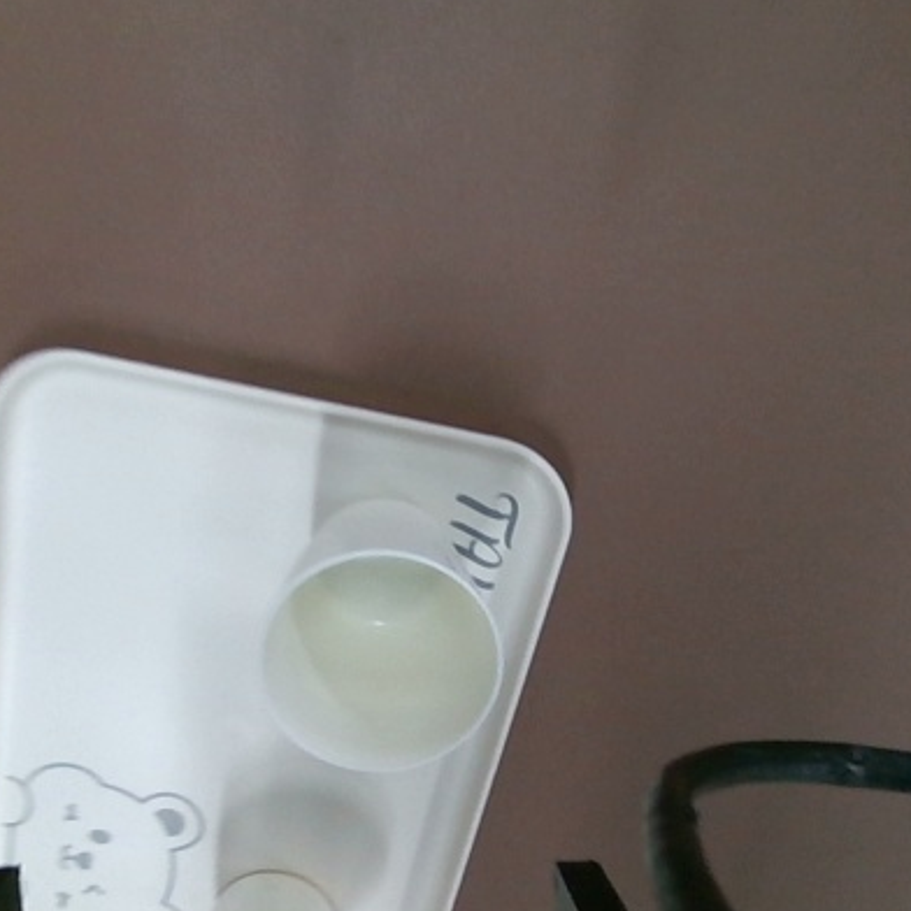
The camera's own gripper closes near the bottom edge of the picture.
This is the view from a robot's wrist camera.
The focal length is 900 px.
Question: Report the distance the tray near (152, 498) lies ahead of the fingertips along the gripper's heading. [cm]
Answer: Estimated 18.8 cm.

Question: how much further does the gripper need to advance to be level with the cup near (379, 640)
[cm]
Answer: Around 19.5 cm to go.

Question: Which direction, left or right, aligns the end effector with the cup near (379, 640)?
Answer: Right!

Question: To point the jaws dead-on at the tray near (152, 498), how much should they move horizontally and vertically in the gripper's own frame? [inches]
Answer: Move 2.4 in left and 2.3 in up.

